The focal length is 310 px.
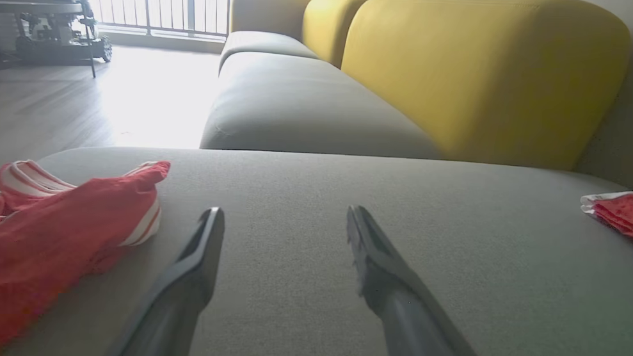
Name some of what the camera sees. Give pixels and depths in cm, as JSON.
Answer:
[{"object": "yellow backrest", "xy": [482, 73], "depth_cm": 74.9}]

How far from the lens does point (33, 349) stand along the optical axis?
0.178 meters

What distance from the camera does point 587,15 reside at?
677mm

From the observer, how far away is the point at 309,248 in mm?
303

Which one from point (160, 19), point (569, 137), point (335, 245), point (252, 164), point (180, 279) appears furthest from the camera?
point (160, 19)

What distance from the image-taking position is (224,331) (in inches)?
8.53

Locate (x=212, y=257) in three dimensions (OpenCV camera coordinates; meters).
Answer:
(-0.029, 0.022, 0.085)

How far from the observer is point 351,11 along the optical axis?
1721 mm

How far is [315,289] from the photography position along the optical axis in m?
0.263

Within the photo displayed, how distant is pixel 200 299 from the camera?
7.7 centimetres

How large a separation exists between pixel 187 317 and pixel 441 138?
876mm

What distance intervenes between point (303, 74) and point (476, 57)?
1.919ft

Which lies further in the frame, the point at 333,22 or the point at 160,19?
the point at 160,19

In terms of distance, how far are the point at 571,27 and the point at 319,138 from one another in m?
0.557

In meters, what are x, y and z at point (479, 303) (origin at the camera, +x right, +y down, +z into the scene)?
(0.143, 0.110, 0.282)

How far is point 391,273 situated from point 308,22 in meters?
2.677

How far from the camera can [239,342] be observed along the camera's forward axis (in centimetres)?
21.3

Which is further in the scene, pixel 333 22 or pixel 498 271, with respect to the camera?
pixel 333 22
